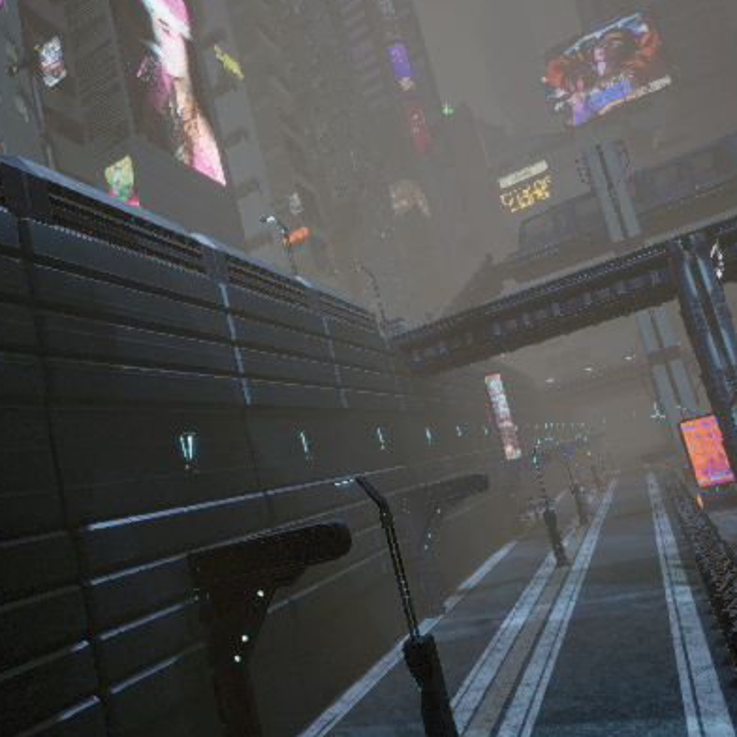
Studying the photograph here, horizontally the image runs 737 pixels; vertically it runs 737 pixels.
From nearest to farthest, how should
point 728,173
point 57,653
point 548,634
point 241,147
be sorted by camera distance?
point 57,653 → point 548,634 → point 728,173 → point 241,147

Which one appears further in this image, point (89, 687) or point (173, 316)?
point (173, 316)

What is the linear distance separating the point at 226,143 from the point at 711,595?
2580 inches

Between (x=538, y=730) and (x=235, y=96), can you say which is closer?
(x=538, y=730)

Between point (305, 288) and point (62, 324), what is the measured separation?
39.6ft

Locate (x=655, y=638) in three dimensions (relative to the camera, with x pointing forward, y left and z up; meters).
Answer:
(14.84, -7.26, -6.85)

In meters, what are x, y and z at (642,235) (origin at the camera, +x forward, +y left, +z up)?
(47.23, -21.07, 10.06)

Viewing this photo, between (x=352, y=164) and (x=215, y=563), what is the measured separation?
76.2m

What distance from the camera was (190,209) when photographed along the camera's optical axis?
37043 millimetres

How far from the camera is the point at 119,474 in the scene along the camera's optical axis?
11883 mm

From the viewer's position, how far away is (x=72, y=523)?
1082 cm

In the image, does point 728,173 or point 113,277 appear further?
point 728,173

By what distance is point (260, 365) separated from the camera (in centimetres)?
1746

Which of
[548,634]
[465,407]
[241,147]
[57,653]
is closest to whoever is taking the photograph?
[57,653]

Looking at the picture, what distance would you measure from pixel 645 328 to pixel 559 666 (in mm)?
37394

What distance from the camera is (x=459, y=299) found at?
54427mm

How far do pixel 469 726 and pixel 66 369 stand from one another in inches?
429

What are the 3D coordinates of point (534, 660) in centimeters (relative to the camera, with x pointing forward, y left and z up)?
(1530, -437, -768)

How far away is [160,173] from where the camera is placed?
3542 cm

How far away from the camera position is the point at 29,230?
11.6 m

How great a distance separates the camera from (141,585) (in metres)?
11.2

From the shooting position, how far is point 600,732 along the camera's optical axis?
1075 cm

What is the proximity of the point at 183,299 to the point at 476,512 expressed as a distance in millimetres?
22666
